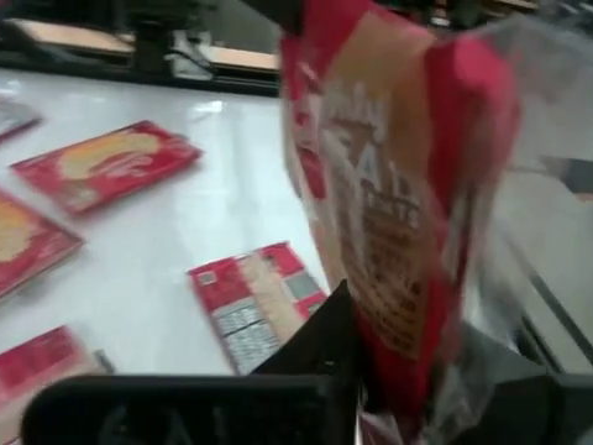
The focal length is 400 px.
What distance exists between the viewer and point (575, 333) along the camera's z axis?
1425mm

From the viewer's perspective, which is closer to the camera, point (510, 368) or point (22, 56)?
point (510, 368)

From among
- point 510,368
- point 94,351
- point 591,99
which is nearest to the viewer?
point 510,368

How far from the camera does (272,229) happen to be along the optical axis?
0.433m

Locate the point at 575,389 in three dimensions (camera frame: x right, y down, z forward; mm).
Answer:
(24, 15, 33)

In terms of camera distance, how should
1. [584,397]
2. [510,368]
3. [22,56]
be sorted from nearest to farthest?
1. [584,397]
2. [510,368]
3. [22,56]

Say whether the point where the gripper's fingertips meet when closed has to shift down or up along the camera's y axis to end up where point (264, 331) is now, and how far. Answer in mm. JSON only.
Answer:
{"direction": "down", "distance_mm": 70}

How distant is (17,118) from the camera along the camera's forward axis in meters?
0.479

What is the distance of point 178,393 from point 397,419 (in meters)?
0.056

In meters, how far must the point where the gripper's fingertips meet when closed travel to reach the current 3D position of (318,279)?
0.287

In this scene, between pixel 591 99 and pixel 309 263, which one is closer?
pixel 309 263

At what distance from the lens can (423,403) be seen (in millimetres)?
68

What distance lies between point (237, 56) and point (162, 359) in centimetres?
57.1

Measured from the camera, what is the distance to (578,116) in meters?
3.047

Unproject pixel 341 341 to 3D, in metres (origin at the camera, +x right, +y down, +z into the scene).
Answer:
(0.008, 0.020, 0.068)

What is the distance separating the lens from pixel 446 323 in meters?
0.063

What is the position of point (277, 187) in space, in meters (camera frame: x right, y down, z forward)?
(-0.022, -0.042, 0.487)

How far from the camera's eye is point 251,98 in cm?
63.3

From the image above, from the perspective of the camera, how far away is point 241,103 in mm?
617

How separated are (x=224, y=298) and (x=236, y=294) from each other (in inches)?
0.42

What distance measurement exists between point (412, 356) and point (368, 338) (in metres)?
0.010

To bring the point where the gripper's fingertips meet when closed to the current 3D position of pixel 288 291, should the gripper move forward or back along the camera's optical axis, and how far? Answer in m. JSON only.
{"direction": "forward", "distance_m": 0.252}

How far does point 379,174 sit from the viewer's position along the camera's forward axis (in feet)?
0.212

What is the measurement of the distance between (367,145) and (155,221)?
37.7cm

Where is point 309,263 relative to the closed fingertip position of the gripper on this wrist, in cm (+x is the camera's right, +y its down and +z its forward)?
(-0.6, 2.3, 29.9)

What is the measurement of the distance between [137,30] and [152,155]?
230 millimetres

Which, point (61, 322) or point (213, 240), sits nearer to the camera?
point (61, 322)
